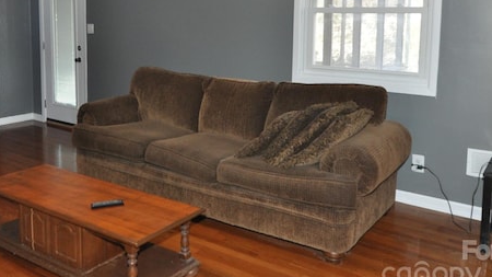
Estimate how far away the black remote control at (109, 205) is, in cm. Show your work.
Edges: (90, 206), (124, 202)
Real span across the view ≈ 17.4 cm
Span in the image = √((124 − 90)² + (206 − 202)²) = 34 px
Focal length ≈ 480 px
Depth = focal length × real span / span in the image = 480 × 17.4 / 34 = 245.6 cm
